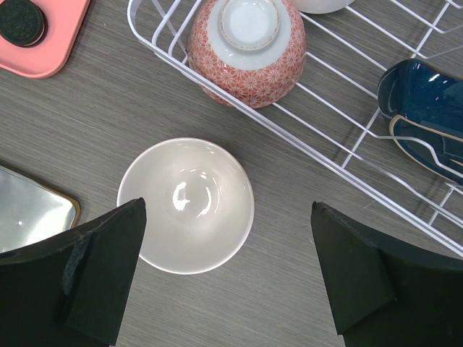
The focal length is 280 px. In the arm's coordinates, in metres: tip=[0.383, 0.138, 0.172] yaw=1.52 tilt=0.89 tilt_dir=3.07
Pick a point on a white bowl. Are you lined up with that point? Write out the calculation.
White bowl: at (195, 188)
Going straight down, the gripper lands at: (226, 193)
Gap right in the image ≈ -0.031 m
Gap up in the image ≈ 0.004 m
Image right, in the arm's axes = (cos(yaw), sin(yaw)) = (cos(1.52), sin(1.52)) = (0.051, 0.999)
Image up, in the arm's axes = (-sin(yaw), cos(yaw)) = (-0.999, 0.051)
Move = gap right · image right + gap up · image up = -0.031 · (0.051, 0.999) + 0.004 · (-0.999, 0.051) = (-0.006, -0.031) m
Target = tip + move = (0.383, 0.138) + (-0.006, -0.031) = (0.377, 0.107) m
Length of the move = √((-0.006)² + (-0.031)²) = 0.032 m
Lined up (within 0.02 m)? 0.032 ≥ 0.02, so no
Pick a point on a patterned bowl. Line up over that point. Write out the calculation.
Patterned bowl: at (247, 45)
Going straight down, the gripper lands at: (226, 193)
Gap right in the image ≈ 0.015 m
Gap up in the image ≈ 0.122 m
Image right, in the arm's axes = (cos(yaw), sin(yaw)) = (cos(1.52), sin(1.52)) = (0.051, 0.999)
Image up, in the arm's axes = (-sin(yaw), cos(yaw)) = (-0.999, 0.051)
Move = gap right · image right + gap up · image up = 0.015 · (0.051, 0.999) + 0.122 · (-0.999, 0.051) = (-0.121, 0.021) m
Target = tip + move = (0.383, 0.138) + (-0.121, 0.021) = (0.262, 0.159) m
Length of the move = √((-0.121)² + 0.021²) = 0.123 m
Lined up to begin with (within 0.02 m)? 0.123 ≥ 0.02, so no
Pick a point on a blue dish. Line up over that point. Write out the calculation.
Blue dish: at (420, 99)
Going straight down, the gripper lands at: (226, 193)
Gap right in the image ≈ 0.133 m
Gap up in the image ≈ 0.072 m
Image right, in the arm's axes = (cos(yaw), sin(yaw)) = (cos(1.52), sin(1.52)) = (0.051, 0.999)
Image up, in the arm's axes = (-sin(yaw), cos(yaw)) = (-0.999, 0.051)
Move = gap right · image right + gap up · image up = 0.133 · (0.051, 0.999) + 0.072 · (-0.999, 0.051) = (-0.065, 0.137) m
Target = tip + move = (0.383, 0.138) + (-0.065, 0.137) = (0.318, 0.275) m
Length of the move = √((-0.065)² + 0.137²) = 0.152 m
Lined up to begin with (within 0.02 m)? 0.152 ≥ 0.02, so no
